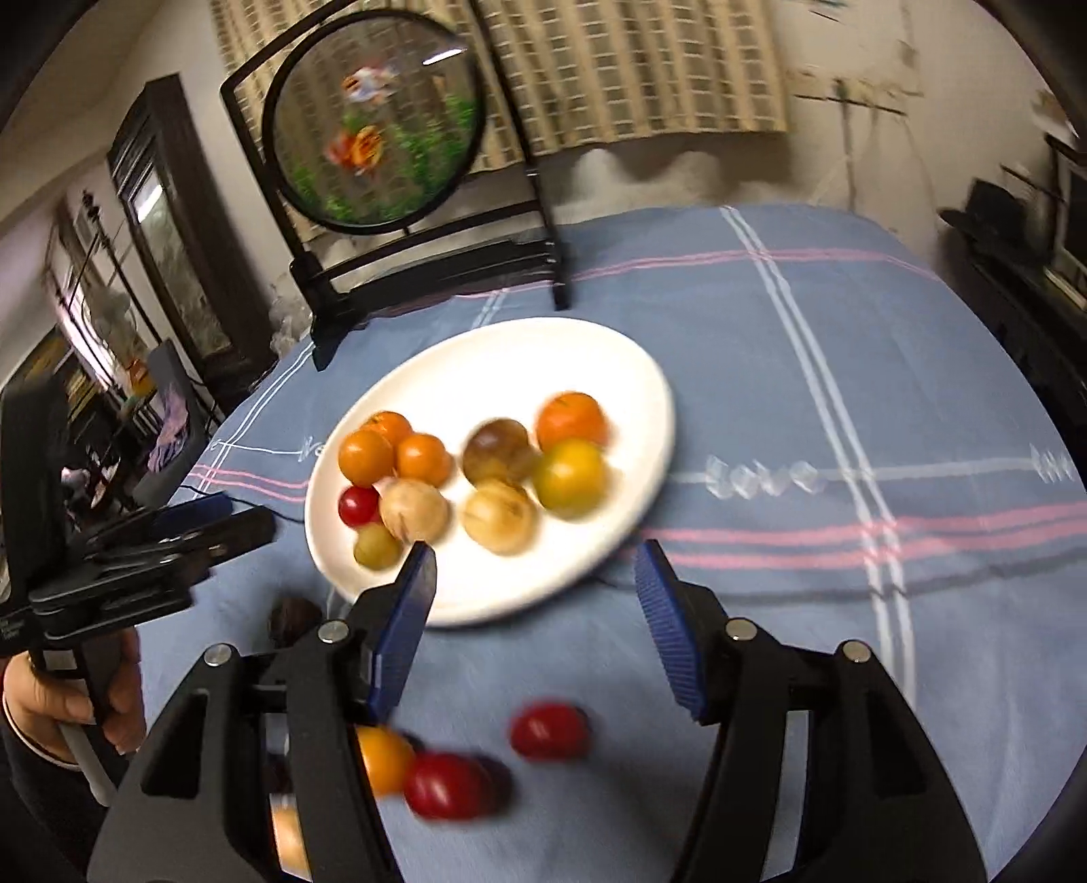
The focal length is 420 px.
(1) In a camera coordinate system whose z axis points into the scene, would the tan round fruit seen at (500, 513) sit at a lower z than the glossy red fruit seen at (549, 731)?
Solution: no
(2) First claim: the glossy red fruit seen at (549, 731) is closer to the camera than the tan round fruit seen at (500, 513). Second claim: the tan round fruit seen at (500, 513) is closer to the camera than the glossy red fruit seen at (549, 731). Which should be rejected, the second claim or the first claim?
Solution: the second claim
